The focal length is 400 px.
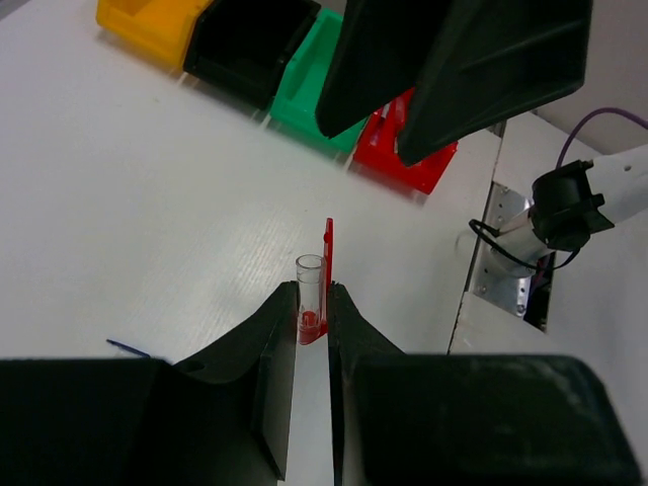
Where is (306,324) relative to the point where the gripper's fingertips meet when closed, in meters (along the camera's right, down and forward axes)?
(-0.001, 0.011, -0.006)

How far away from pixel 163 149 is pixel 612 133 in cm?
75.3

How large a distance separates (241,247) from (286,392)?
0.374 m

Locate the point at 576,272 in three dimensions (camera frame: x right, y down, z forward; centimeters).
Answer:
(38.2, 4.5, 60.5)

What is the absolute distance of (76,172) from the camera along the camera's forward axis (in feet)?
1.481

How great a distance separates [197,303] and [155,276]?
0.054 metres

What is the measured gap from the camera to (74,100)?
0.486 metres

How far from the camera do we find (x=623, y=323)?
23.24 inches

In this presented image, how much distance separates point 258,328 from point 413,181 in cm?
48.7

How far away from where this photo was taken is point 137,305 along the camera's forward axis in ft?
1.360

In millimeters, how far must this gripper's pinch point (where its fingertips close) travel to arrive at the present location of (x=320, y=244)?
355

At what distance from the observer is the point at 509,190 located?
2.064ft

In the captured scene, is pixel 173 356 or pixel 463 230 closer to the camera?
pixel 173 356

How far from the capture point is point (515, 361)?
34 mm

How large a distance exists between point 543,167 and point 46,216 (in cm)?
72.7

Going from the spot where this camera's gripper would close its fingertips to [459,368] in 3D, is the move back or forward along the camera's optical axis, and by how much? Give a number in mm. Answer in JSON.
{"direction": "back", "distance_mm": 116}

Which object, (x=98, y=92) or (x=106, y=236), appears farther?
(x=98, y=92)

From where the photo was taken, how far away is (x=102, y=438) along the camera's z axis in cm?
3.0

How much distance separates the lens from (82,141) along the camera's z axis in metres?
0.468

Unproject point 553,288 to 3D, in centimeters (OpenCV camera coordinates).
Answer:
(33.2, 6.6, 58.0)

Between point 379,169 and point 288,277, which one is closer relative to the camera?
point 288,277

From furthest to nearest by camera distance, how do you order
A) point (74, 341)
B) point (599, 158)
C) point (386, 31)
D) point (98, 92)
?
1. point (98, 92)
2. point (599, 158)
3. point (74, 341)
4. point (386, 31)

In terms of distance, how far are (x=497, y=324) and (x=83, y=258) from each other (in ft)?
1.661

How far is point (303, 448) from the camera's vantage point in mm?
405

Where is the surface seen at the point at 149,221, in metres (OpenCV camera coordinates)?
(-0.205, -0.025, 0.453)

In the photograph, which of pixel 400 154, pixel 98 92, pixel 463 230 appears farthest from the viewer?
pixel 463 230

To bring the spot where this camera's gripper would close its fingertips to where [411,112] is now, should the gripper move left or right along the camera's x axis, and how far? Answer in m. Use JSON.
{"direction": "right", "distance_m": 0.035}
